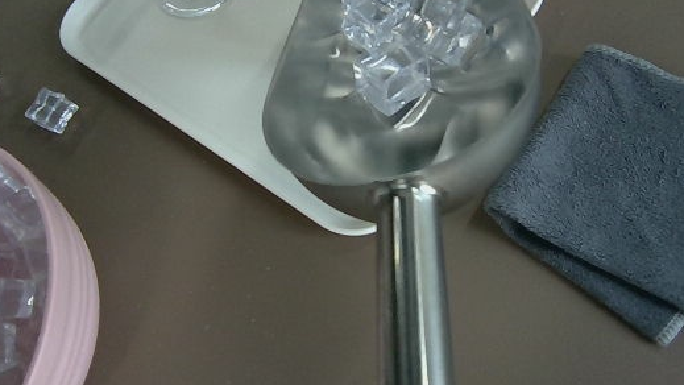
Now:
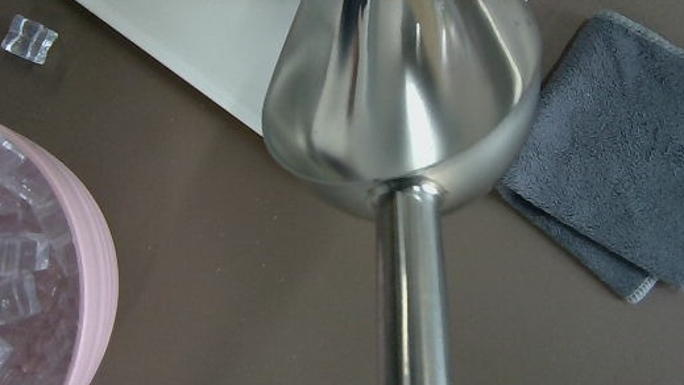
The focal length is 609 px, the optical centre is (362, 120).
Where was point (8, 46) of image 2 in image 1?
[31, 116]
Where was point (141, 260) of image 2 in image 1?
[130, 319]
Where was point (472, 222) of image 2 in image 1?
[475, 262]
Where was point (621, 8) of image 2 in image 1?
[611, 45]
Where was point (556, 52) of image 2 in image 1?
[551, 90]
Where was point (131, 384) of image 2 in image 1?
out of view
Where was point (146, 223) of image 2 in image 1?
[139, 280]
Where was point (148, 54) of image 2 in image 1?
[157, 119]
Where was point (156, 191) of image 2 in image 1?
[151, 247]
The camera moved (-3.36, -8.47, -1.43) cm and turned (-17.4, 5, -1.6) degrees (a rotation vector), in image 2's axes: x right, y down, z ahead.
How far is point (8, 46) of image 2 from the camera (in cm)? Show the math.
In image 1: (31, 116)
Lens distortion: small
With the camera's turn undone = (31, 116) rotated by (17.4, -5, 1.6) degrees = (-59, -92)
Shift in y = -92 - 46 = -138 px
Pixels from centre = -92 - 120 = -212 px
Depth = (focal length * move down - pixels from centre * move ahead) / shift = (609 * (-8.47) - (-212) * (-1.43)) / (-138) = (-5158.23 - 303.16) / (-138) = -5461.39 / (-138) = 39.6 cm
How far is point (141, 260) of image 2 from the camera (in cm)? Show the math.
In image 1: (130, 319)
Lens distortion: small
With the camera's turn undone = (130, 319) rotated by (17.4, -5, 1.6) degrees = (77, 124)
Shift in y = 124 - 260 = -136 px
Pixels from centre = 124 - 120 = 4 px
Depth = (focal length * move down - pixels from centre * move ahead) / shift = (609 * (-8.47) - 4 * (-1.43)) / (-136) = (-5158.23 - (-5.72)) / (-136) = -5152.51 / (-136) = 37.9 cm
